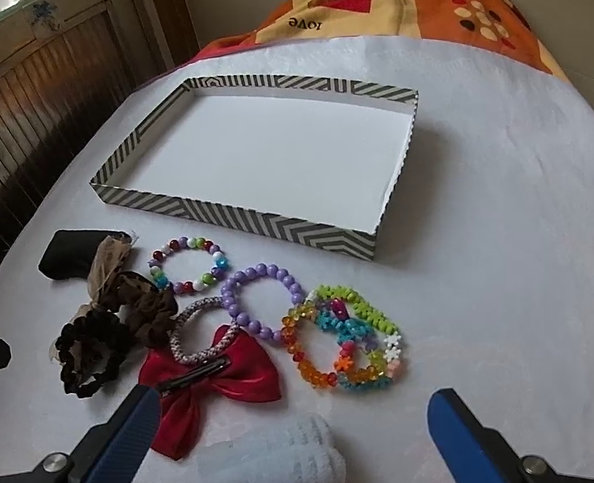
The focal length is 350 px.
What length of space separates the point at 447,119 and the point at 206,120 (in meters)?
0.32

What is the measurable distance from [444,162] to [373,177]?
0.297 ft

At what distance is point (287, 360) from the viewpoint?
0.23 meters

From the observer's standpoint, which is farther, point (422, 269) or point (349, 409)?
point (422, 269)

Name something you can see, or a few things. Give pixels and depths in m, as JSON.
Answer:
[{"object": "rolled white cloth", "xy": [273, 465], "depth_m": 0.154}, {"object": "striped tray", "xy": [250, 219], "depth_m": 0.294}, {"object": "red bow", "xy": [216, 382], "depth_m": 0.218}, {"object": "white-covered bench", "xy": [507, 256], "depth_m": 0.270}]

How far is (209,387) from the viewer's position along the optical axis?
219mm

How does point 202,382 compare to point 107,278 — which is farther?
point 107,278

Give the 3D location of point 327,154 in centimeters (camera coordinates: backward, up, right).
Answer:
(-37.2, 9.5, 3.3)

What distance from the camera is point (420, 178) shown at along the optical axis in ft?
1.12

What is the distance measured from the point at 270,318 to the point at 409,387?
0.11 meters

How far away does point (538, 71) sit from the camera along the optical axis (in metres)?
0.42

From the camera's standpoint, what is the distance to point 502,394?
0.644 feet

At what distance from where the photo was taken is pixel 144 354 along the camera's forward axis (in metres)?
0.25

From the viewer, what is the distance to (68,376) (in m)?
0.21

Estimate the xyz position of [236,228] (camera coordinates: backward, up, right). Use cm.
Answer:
(-31.6, 1.2, -5.5)

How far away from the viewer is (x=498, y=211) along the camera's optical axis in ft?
1.00

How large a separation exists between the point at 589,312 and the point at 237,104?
1.590ft
